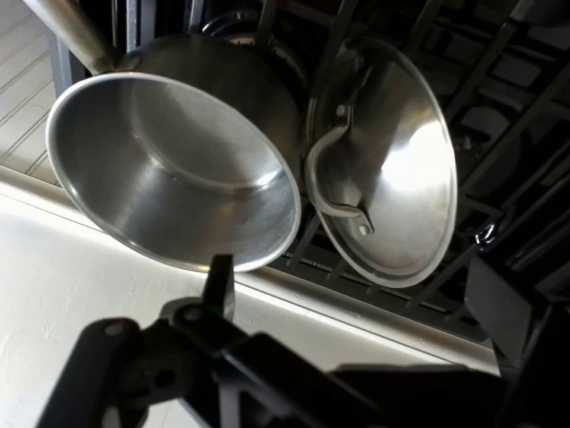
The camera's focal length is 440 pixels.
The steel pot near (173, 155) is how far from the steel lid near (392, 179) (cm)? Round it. 22
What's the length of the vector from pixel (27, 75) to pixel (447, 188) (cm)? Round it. 72
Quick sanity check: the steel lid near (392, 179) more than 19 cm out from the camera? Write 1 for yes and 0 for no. 1
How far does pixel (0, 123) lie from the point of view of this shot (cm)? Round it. 64
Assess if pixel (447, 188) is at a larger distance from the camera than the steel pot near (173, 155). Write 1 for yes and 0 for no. 0
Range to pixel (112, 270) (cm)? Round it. 55
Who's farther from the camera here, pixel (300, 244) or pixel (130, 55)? pixel (300, 244)
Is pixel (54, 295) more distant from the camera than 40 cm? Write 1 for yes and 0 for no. 1
